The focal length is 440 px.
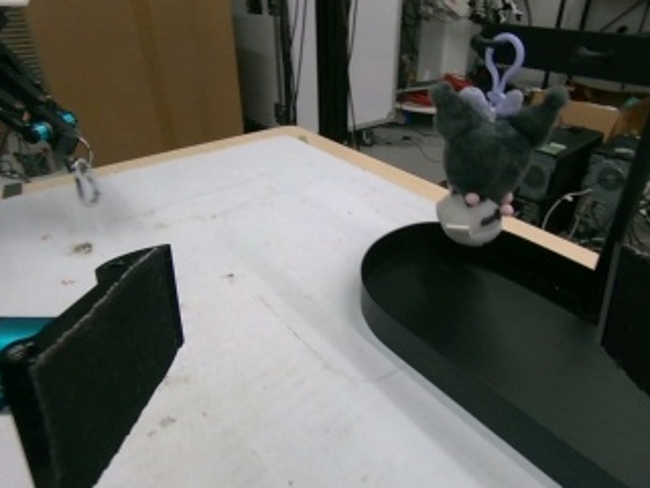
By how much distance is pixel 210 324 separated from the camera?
1.089 feet

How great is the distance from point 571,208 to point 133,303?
5.909 ft

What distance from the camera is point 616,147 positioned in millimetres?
1520

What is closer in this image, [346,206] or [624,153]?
[346,206]

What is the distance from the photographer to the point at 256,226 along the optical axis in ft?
1.499

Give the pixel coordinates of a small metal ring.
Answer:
(86,184)

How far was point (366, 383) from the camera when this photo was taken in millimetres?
280

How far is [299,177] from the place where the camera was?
565 millimetres

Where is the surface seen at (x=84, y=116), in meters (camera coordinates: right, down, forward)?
(-0.974, -0.514, 1.814)

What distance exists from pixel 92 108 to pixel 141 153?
0.257 m

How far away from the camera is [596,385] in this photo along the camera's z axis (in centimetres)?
27.2

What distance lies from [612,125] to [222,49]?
6.171ft

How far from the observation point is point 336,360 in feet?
0.974

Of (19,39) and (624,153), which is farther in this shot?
(19,39)

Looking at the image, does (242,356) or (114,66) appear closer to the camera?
(242,356)

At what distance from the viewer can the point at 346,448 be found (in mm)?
243

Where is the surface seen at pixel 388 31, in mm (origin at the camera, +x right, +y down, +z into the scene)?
(373, -1235, 2546)

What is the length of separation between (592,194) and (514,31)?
1.510 meters
